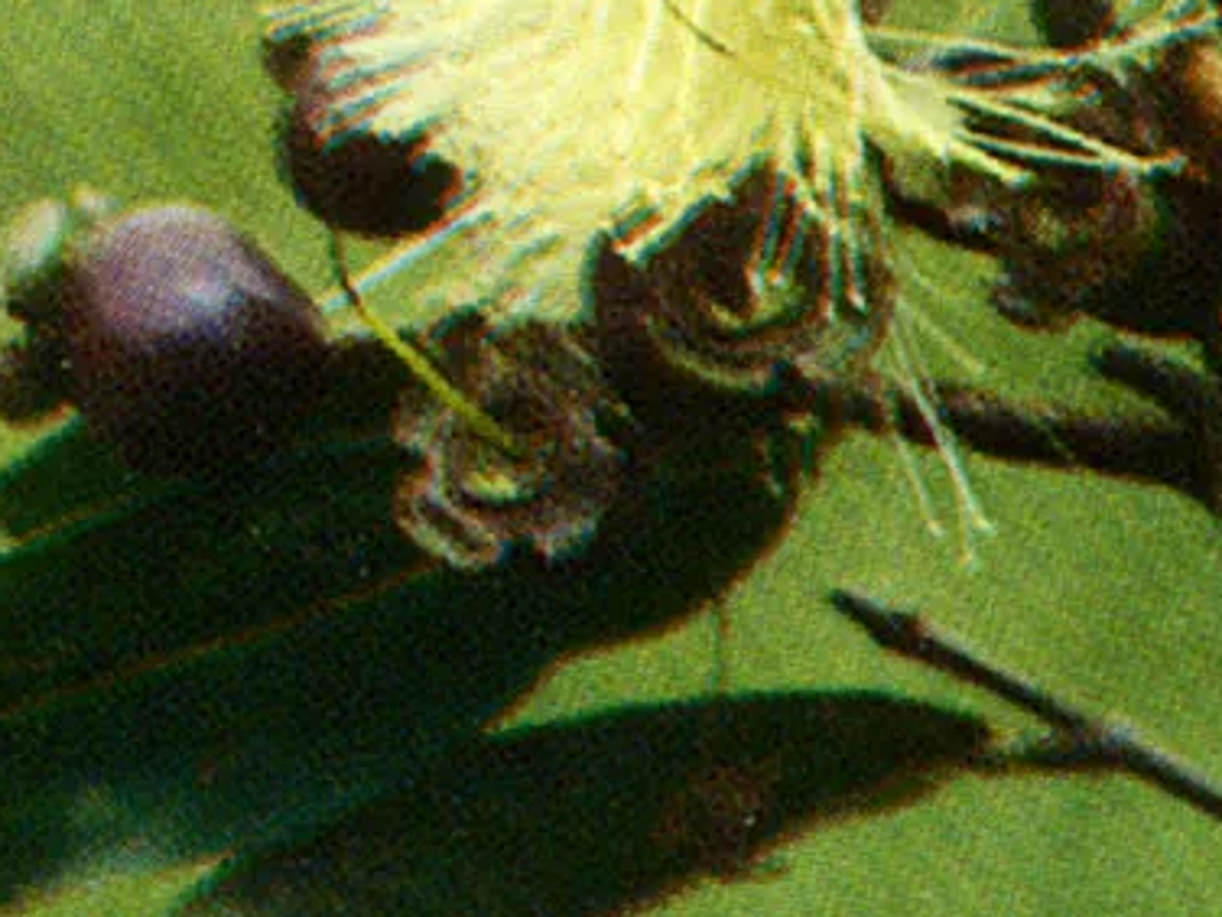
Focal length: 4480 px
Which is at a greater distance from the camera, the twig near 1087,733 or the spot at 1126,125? Between the spot at 1126,125 and the twig near 1087,733, the one that lies farther from the camera is the twig near 1087,733.
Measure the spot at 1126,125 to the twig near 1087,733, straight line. The distance separating the spot at 1126,125 and the twig near 1087,733 is roughly 7.3 centimetres.
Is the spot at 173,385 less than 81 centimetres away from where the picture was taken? yes
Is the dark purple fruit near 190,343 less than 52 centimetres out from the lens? yes
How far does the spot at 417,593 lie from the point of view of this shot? The picture puts the spot at 417,593 at a depth of 35.8 centimetres.
